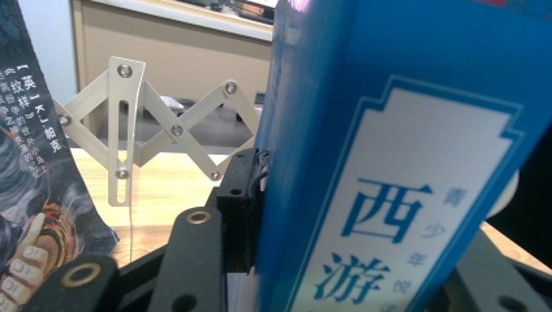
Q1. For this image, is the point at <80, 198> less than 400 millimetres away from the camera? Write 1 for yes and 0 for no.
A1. 1

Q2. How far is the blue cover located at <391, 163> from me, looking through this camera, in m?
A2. 0.046 metres

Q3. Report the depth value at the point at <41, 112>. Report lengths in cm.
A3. 17.6 centimetres

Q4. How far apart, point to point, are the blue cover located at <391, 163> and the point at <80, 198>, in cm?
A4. 23.4 centimetres

